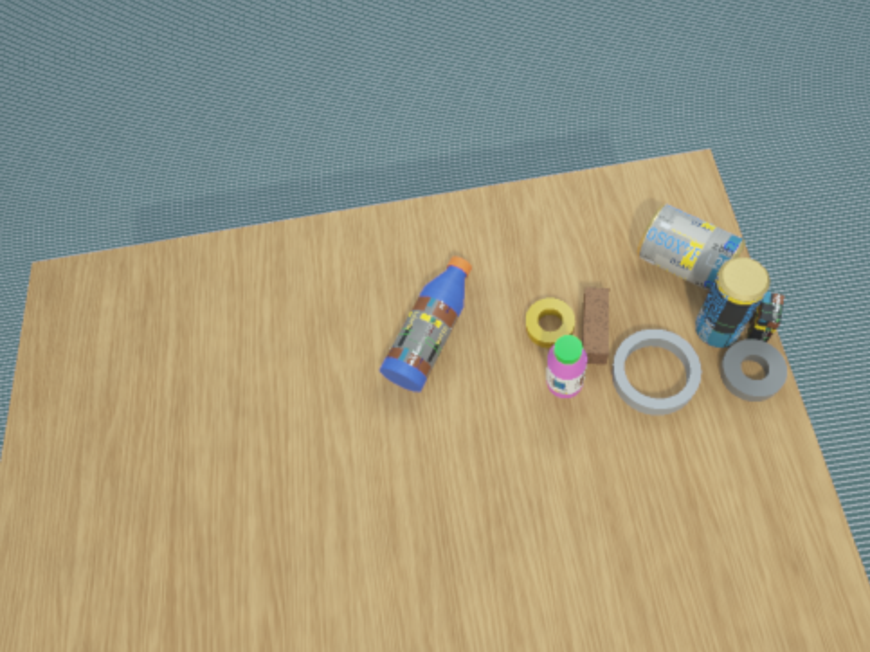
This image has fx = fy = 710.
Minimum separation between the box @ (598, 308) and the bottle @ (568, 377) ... 0.9 centimetres
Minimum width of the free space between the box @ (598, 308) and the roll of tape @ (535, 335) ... 1.0 centimetres
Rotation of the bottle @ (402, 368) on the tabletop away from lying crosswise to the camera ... 64 degrees
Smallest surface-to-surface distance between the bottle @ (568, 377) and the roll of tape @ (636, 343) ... 3.5 centimetres
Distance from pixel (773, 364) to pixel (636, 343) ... 15.7 centimetres
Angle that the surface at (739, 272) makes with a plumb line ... 90 degrees
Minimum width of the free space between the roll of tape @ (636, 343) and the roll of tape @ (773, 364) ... 2.7 centimetres
